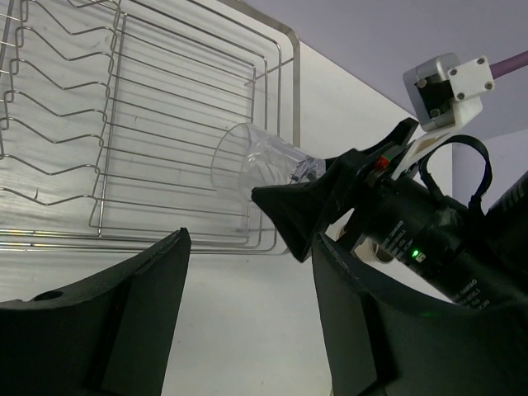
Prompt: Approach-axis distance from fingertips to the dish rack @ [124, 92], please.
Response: 28.5 centimetres

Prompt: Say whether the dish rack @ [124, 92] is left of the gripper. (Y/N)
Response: Y

